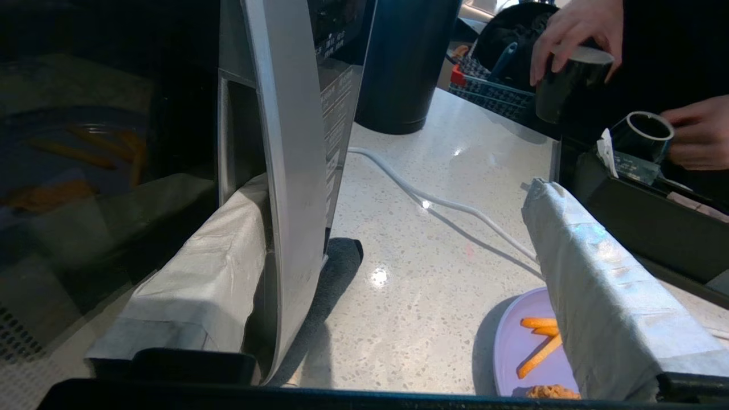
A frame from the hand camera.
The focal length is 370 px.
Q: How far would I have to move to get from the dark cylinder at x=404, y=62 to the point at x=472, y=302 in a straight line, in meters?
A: It's about 0.310 m.
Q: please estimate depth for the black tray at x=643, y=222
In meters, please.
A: The depth is 0.423 m.
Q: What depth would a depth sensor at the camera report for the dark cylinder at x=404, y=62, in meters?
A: I'd estimate 0.477 m.
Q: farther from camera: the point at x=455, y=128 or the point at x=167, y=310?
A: The more distant is the point at x=455, y=128.
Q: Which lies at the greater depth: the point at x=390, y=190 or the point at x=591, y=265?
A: The point at x=390, y=190 sits farther back.
